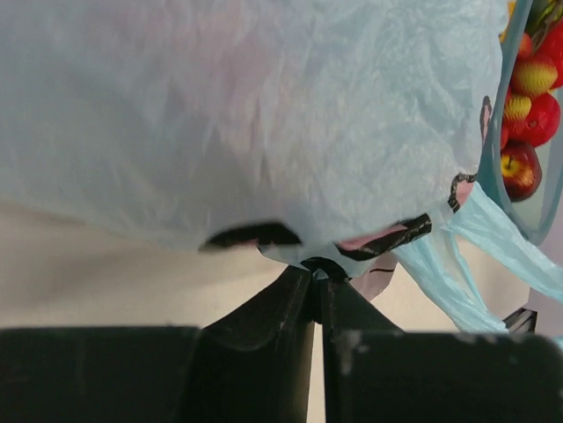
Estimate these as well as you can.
Before grasping, the arm should get the red apple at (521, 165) into the image centre. Should the camera yaw right or left?
Answer: Right.
Which side, right or left, should the arm veer to avoid clipping the red apple?
Answer: Left.
